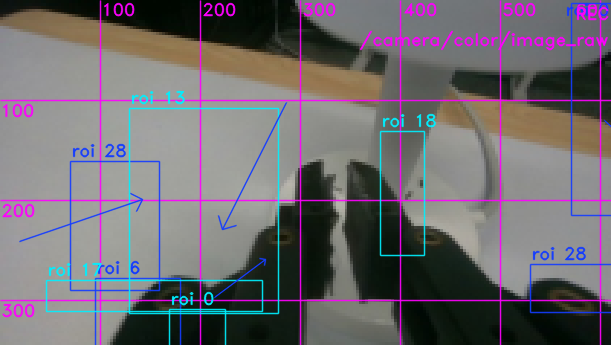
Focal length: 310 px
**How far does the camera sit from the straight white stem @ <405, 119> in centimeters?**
11.6 centimetres

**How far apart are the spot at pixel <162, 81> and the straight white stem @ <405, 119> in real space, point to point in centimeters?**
28.4 centimetres

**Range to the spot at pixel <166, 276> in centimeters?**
17.9 centimetres

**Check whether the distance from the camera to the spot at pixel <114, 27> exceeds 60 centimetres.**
No

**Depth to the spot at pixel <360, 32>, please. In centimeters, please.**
7.1 centimetres

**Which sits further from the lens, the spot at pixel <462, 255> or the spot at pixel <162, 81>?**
The spot at pixel <162, 81>

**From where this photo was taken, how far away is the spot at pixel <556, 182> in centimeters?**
24.1 centimetres

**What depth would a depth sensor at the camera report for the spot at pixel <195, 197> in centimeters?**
21.9 centimetres

